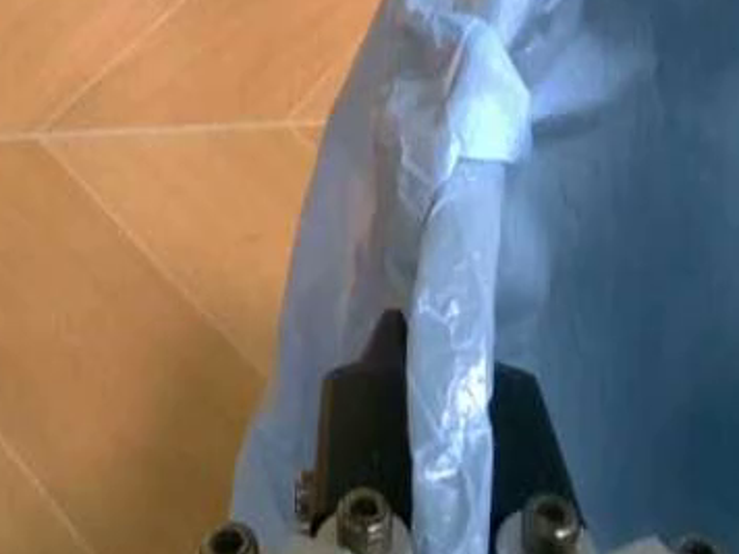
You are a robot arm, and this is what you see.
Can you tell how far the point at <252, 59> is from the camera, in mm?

Close to 597 millimeters.

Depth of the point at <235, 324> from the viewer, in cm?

Roughly 48.8 centimeters from the viewpoint.

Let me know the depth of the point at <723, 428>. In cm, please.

Around 21.5 centimeters.

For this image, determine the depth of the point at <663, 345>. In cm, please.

Looks like 20.9 centimeters.

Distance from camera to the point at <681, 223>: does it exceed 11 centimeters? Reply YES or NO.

YES

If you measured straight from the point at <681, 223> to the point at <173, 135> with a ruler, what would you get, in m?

About 0.447 meters, straight-line.

